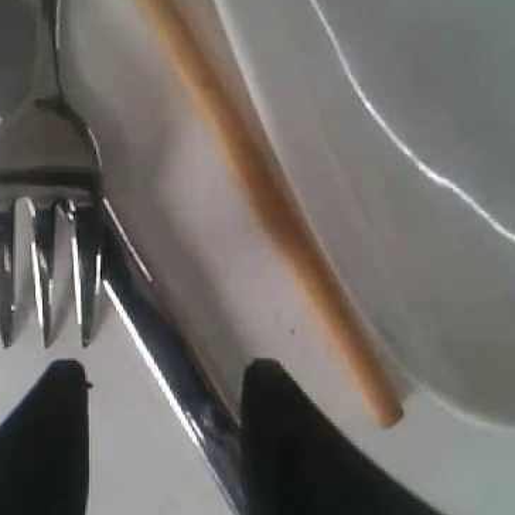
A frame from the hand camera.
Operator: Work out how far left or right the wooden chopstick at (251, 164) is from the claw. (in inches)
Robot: right: 0.7
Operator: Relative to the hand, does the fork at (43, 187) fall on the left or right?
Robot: left
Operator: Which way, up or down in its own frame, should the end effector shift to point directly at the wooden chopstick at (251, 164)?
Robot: up
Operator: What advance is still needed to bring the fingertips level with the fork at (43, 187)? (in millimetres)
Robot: 34
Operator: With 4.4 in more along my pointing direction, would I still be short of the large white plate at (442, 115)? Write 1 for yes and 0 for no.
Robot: 0
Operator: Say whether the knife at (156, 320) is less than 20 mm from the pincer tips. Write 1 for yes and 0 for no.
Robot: 0
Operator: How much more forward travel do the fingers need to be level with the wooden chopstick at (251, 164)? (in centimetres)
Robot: 4.3
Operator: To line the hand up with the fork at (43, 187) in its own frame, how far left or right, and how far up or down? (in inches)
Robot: left: 1.0 and up: 1.2
